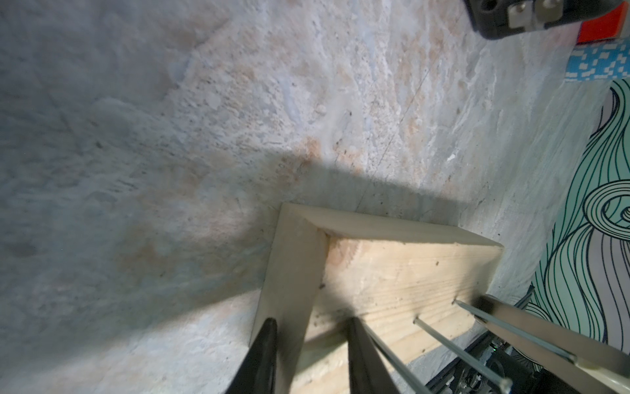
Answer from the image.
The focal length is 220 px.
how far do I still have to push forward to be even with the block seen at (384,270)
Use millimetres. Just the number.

7

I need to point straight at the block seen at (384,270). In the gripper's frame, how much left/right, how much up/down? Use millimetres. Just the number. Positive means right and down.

(30, -23)

